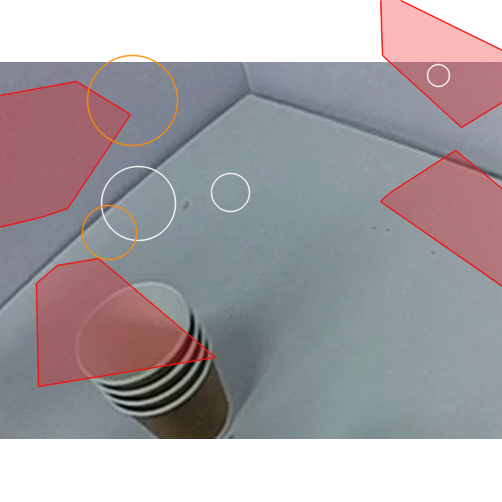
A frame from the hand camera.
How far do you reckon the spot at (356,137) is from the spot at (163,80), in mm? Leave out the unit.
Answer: 238
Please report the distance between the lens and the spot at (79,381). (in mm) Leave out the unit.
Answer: 625
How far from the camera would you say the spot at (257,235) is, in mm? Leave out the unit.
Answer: 691
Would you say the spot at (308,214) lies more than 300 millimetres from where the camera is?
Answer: Yes.
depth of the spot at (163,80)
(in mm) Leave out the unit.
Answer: 793
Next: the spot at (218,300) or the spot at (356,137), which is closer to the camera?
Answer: spot at (218,300)
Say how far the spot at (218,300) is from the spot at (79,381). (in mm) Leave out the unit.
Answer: 155
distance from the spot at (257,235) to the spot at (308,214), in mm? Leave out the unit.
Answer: 57
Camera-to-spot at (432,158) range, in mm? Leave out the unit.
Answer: 705
